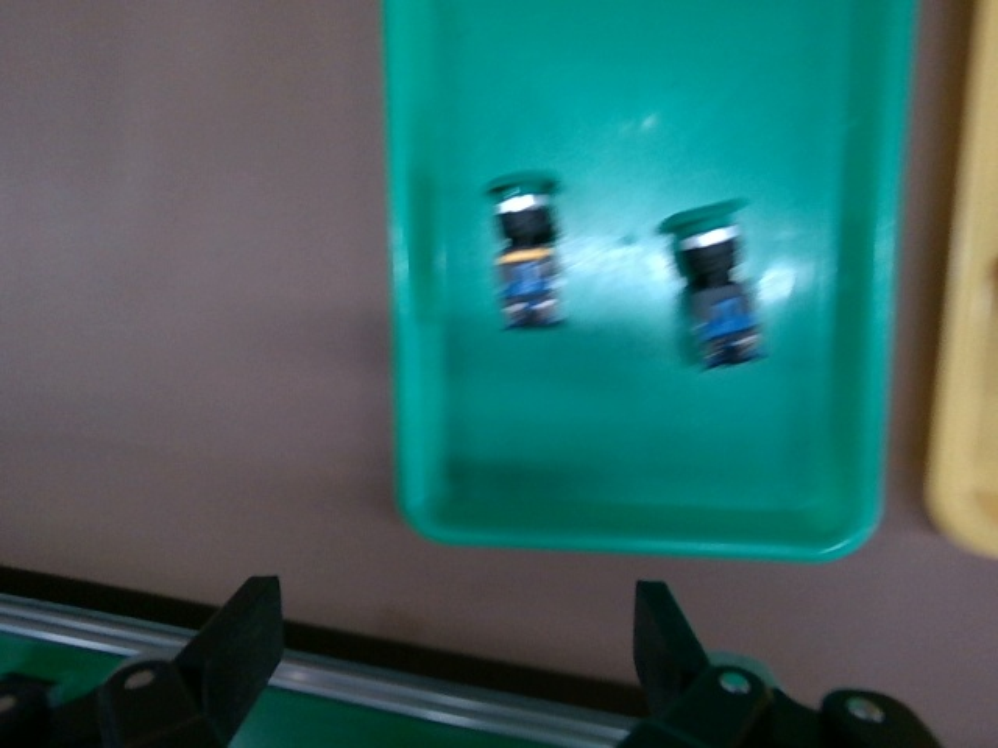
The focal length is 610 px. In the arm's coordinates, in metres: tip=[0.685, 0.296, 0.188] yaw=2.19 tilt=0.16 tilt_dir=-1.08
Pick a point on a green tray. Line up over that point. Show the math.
Green tray: pixel (577, 435)
Where the gripper would land: (534, 448)
Error right in the picture ≈ 0.024 m
Error up in the picture ≈ 0.008 m
Picture right, in the arm's axes = (cos(yaw), sin(yaw)) = (cos(2.19), sin(2.19)) = (-0.580, 0.814)
Picture up, in the arm's axes = (-sin(yaw), cos(yaw)) = (-0.814, -0.580)
Move = error right · picture right + error up · picture up = 0.024 · (-0.580, 0.814) + 0.008 · (-0.814, -0.580) = (-0.020, 0.015) m
Goal = tip + move = (0.685, 0.296) + (-0.020, 0.015) = (0.665, 0.311) m
Distance to move = √((-0.020)² + 0.015²) = 0.025 m
Already lined up (within 0.02 m)? 0.025 ≥ 0.02, so no
